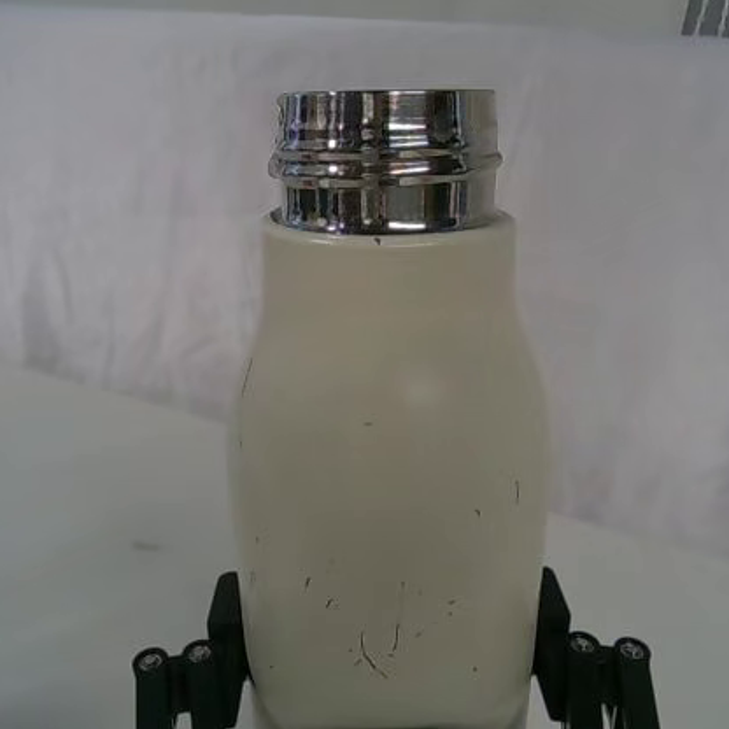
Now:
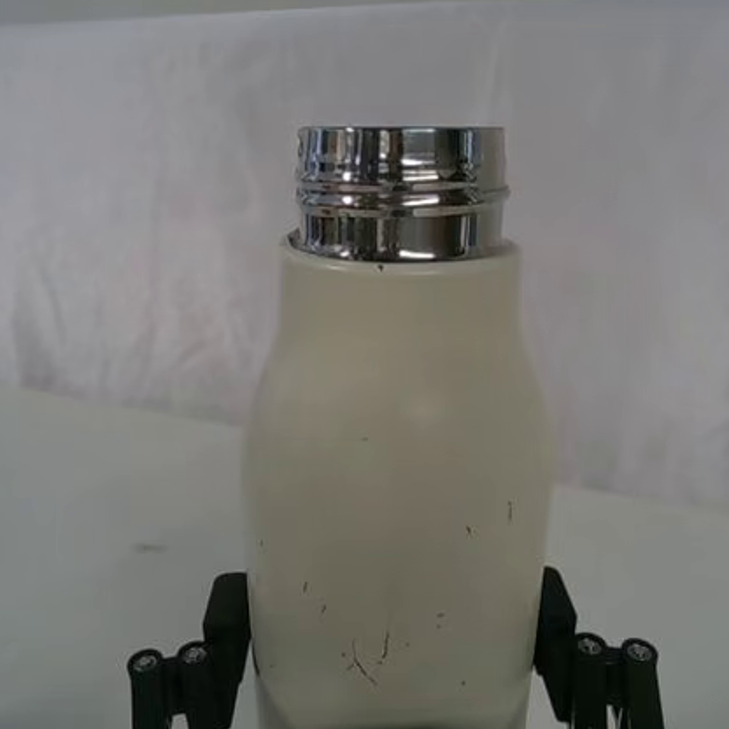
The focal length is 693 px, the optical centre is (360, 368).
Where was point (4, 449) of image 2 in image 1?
[6, 431]
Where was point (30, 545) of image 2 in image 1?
[27, 534]
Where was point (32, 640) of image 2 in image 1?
[25, 633]
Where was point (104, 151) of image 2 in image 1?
[127, 140]
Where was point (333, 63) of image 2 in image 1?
[364, 75]
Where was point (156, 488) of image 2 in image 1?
[155, 484]
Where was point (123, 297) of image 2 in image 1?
[134, 286]
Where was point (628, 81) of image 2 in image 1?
[656, 120]
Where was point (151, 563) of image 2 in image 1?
[146, 562]
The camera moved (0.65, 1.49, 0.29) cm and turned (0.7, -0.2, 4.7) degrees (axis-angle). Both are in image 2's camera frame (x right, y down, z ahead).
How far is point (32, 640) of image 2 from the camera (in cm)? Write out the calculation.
Match in image 1: (25, 633)
Lens distortion: small
Corrected for the turn = (25, 633) rotated by (-0.7, 0.2, -4.7) degrees = (50, 669)
Disparity in y = 669 − 640 = 29 px
Pixels from centre = 669 − 368 = 301 px
Depth = (focal length × move down − pixels from centre × move ahead) / disparity = (693 × 1.49 − 301 × 0.29) / 29 = (1032.57 − 87.29) / 29 = 945.28 / 29 = 32.6 cm
